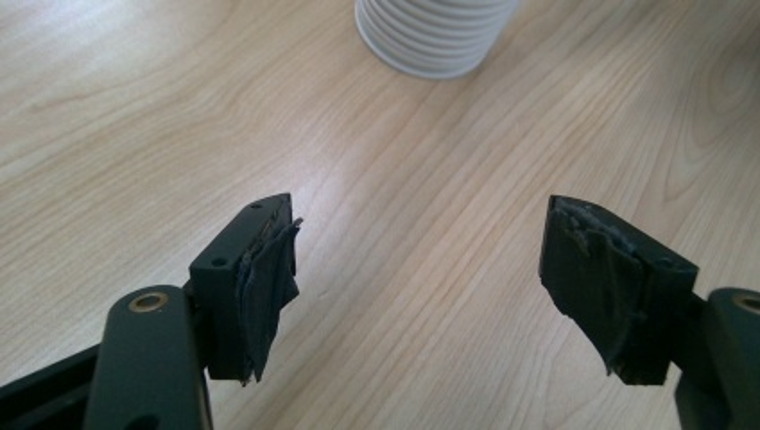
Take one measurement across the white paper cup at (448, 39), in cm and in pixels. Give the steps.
Physical span ≈ 6.1 cm
Opposite edges: (364, 39), (495, 39)
Span in the image = 495 − 364 = 131 px
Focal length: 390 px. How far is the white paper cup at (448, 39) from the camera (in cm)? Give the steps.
Depth = focal length × physical span ÷ span in the image = 390 × 6.1 ÷ 131 = 18.2 cm
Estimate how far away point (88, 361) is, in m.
0.06
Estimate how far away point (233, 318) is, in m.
0.07
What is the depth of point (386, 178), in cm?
16.6
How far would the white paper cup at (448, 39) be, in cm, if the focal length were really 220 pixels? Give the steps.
Depth = focal length × physical span ÷ span in the image = 220 × 6.1 ÷ 131 = 10.2 cm
